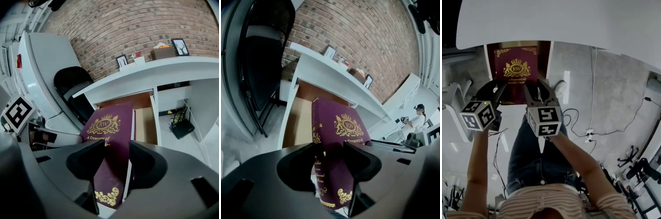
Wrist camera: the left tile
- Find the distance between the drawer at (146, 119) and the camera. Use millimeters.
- 244 millimeters.
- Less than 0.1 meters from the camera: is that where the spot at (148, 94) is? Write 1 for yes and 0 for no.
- 0
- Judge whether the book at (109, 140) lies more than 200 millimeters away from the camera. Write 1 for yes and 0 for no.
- 0
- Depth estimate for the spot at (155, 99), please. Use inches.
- 7.5 inches.
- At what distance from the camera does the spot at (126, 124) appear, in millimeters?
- 114 millimeters.
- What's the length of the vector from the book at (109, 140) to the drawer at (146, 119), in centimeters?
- 20.5 centimeters.
